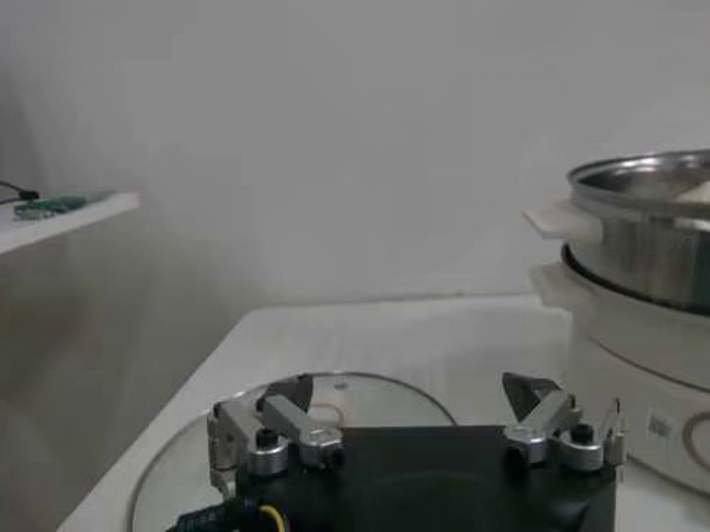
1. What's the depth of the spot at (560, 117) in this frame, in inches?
25.1
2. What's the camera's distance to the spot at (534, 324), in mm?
628
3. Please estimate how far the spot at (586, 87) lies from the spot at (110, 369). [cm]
91.2
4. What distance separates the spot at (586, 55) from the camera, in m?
0.610
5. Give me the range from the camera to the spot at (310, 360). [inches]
23.7
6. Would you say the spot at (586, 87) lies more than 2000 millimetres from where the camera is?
No
